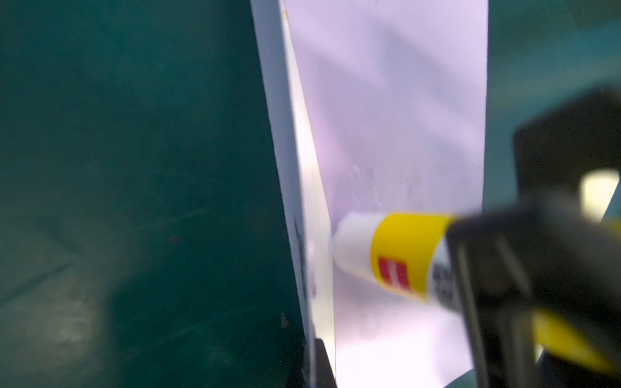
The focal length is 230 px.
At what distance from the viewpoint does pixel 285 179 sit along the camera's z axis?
82 mm

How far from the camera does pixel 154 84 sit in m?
0.064

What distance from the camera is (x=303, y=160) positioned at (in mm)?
85

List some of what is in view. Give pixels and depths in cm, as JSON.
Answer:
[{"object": "yellow glue stick", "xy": [403, 253], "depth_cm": 6.9}]

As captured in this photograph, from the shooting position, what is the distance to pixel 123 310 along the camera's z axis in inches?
2.54

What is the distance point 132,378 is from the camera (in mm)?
67

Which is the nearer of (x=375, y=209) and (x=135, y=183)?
(x=135, y=183)

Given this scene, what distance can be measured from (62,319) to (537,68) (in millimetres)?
240

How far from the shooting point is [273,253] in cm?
8.2

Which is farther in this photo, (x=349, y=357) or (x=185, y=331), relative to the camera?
(x=349, y=357)

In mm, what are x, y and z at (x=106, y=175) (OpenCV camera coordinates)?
(-53, -4, 61)

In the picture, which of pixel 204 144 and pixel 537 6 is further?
pixel 537 6

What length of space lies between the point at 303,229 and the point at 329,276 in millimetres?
22

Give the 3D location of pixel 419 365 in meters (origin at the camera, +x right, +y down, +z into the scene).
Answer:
(0.060, 0.088, 0.121)

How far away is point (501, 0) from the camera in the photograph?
0.122 metres

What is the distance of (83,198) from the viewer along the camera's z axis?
59 mm

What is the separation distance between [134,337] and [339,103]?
97 mm

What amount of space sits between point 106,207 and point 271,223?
0.147ft
